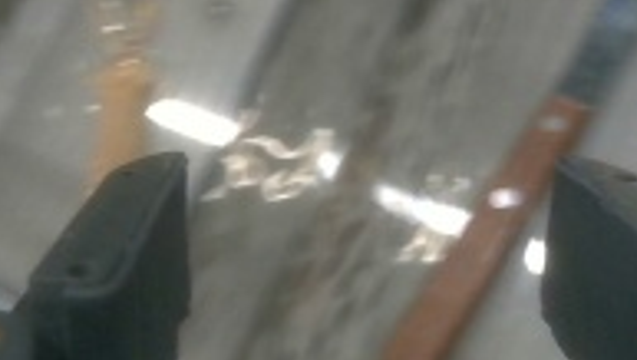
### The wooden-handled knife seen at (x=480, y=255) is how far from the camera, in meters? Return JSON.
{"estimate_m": 0.213}

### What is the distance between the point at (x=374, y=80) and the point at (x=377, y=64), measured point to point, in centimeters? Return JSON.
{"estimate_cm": 0.7}

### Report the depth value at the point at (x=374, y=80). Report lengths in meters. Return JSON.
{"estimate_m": 0.253}

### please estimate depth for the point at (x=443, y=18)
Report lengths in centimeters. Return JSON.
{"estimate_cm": 25.3}

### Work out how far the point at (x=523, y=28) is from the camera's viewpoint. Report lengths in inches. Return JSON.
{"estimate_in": 9.6}

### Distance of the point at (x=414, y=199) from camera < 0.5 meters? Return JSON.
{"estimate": true}

